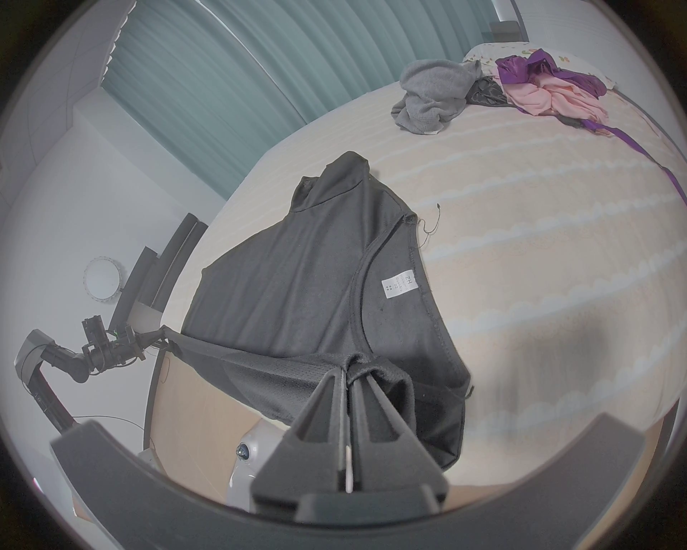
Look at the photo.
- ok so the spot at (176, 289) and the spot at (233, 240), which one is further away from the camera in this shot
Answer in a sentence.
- Depth comparison of the spot at (176, 289) and the spot at (233, 240): the farther is the spot at (176, 289).
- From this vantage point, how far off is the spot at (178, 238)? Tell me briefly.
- The spot at (178, 238) is at a depth of 166.8 centimetres.
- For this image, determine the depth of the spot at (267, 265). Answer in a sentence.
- From where the picture was taken, the spot at (267, 265) is about 30.8 centimetres away.
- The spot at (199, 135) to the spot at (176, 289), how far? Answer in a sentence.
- The spot at (199, 135) and the spot at (176, 289) are 191.2 centimetres apart.
